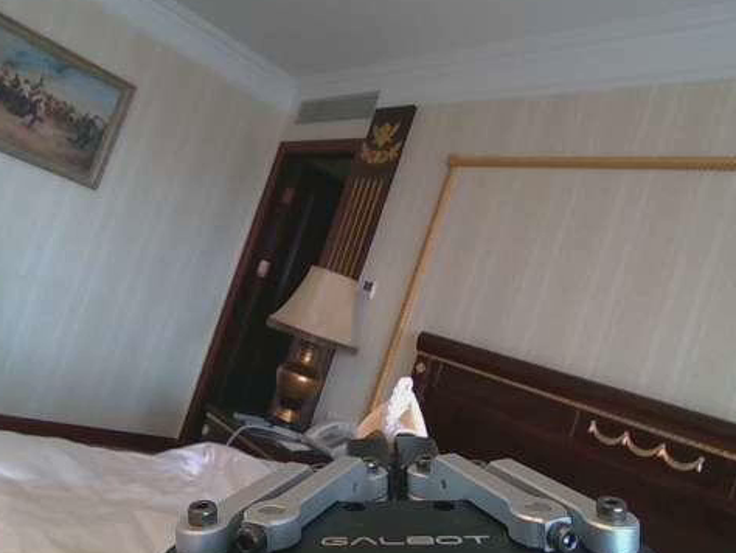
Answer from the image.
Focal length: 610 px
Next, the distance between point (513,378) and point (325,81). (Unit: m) About 2.338 m apart.
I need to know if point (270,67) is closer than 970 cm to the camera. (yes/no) Yes.
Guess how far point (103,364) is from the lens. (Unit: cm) It's about 348.3 cm away.
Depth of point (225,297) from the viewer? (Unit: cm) I'd estimate 392.5 cm.
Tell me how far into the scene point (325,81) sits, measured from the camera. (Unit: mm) Roughly 3771 mm.
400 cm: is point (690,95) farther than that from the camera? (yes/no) No.
